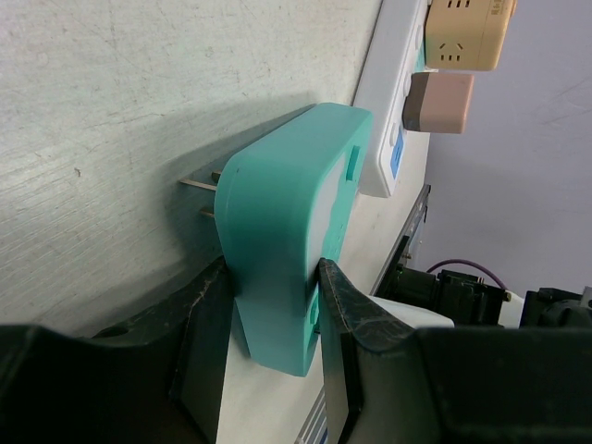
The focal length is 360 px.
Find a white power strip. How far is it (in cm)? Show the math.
Location: (389, 67)
Endpoints: (357, 90), (405, 98)
Apparent size = √((405 - 357)² + (98 - 90)²) = 49 px
Real size ≈ 3.7 cm
Distance = focal length · real size / apparent size = 360 · 3.7 / 49 = 27.2 cm
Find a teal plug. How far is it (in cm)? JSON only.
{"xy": [287, 189], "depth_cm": 10.7}
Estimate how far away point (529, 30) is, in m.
0.563
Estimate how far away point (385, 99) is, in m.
0.255
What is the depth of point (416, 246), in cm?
79.3
